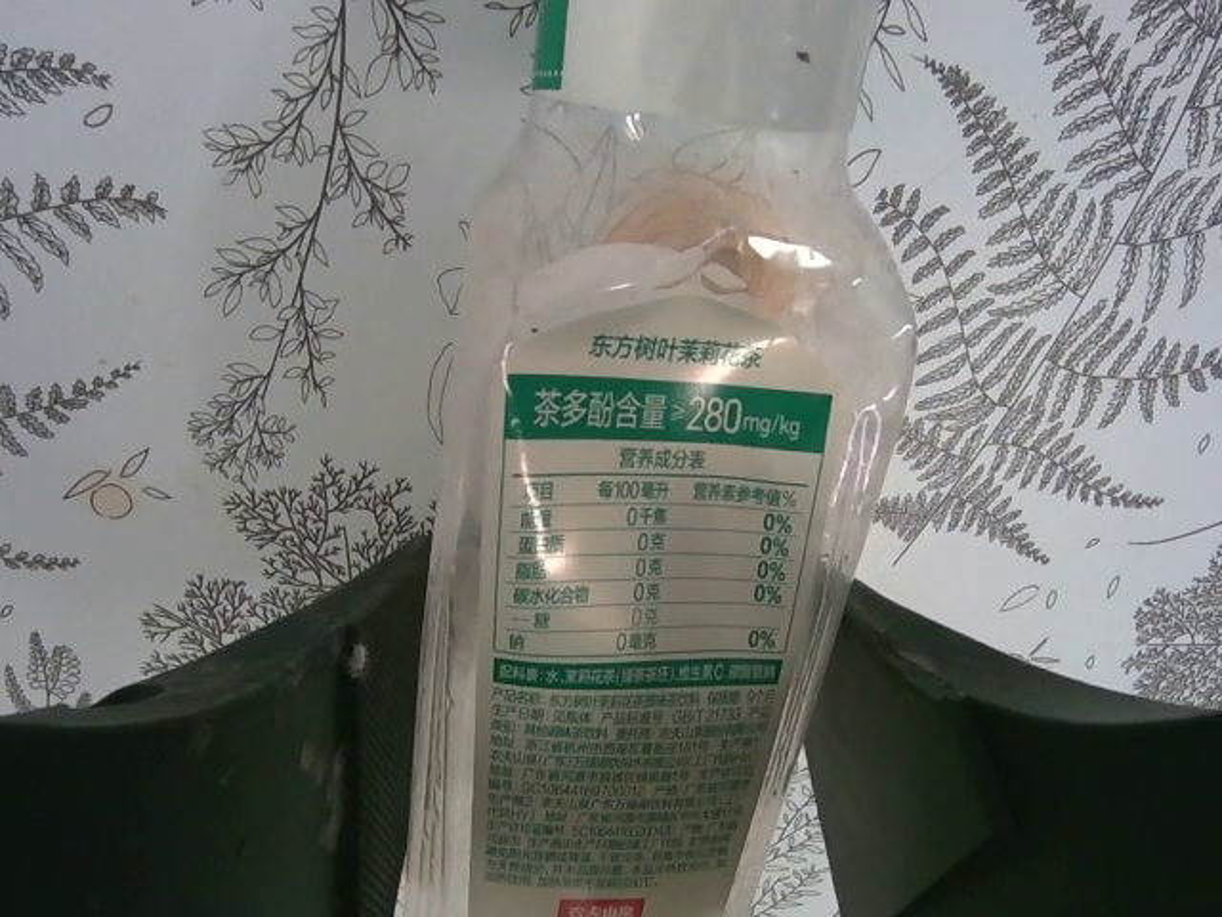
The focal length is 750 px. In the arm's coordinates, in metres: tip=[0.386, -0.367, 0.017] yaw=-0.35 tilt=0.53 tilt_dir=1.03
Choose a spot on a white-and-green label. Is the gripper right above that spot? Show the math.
White-and-green label: pixel (646, 591)
Spot straight below the gripper: (610, 554)
Gap right in the picture ≈ 0.000 m
Gap up in the picture ≈ 0.021 m, after correcting for the viewing angle (in raw pixels, the point is below the landing spot)
Picture right, in the arm's axes = (cos(yaw), sin(yaw)) = (cos(-0.35), sin(-0.35)) = (0.939, -0.343)
Picture up, in the arm's axes = (-sin(yaw), cos(yaw)) = (0.343, 0.939)
Move = gap right · picture right + gap up · picture up = 0.000 · (0.939, -0.343) + 0.021 · (0.343, 0.939) = (0.007, 0.020) m
Goal = tip + move = (0.386, -0.367) + (0.007, 0.020) = (0.393, -0.347) m
Length of the move = √(0.007² + 0.020²) = 0.021 m
Lined up (within 0.02 m)? 0.021 ≥ 0.02, so no
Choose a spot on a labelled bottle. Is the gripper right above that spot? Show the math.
Labelled bottle: pixel (680, 381)
Spot straight below the gripper: (610, 554)
Gap right in the picture ≈ 0.004 m
Gap up in the picture ≈ 0.047 m
Picture right, in the arm's axes = (cos(yaw), sin(yaw)) = (cos(-0.35), sin(-0.35)) = (0.939, -0.343)
Picture up, in the arm's axes = (-sin(yaw), cos(yaw)) = (0.343, 0.939)
Move = gap right · picture right + gap up · picture up = 0.004 · (0.939, -0.343) + 0.047 · (0.343, 0.939) = (0.020, 0.043) m
Goal = tip + move = (0.386, -0.367) + (0.020, 0.043) = (0.406, -0.324) m
Length of the move = √(0.020² + 0.043²) = 0.047 m
Lined up (within 0.02 m)? 0.047 ≥ 0.02, so no
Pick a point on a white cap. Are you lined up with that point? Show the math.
White cap: pixel (778, 65)
Spot straight below the gripper: (610, 554)
Gap right in the picture ≈ 0.029 m
Gap up in the picture ≈ 0.088 m
Picture right, in the arm's axes = (cos(yaw), sin(yaw)) = (cos(-0.35), sin(-0.35)) = (0.939, -0.343)
Picture up, in the arm's axes = (-sin(yaw), cos(yaw)) = (0.343, 0.939)
Move = gap right · picture right + gap up · picture up = 0.029 · (0.939, -0.343) + 0.088 · (0.343, 0.939) = (0.057, 0.073) m
Goal = tip + move = (0.386, -0.367) + (0.057, 0.073) = (0.443, -0.294) m
Length of the move = √(0.057² + 0.073²) = 0.093 m
Lined up (within 0.02 m)? 0.093 ≥ 0.02, so no
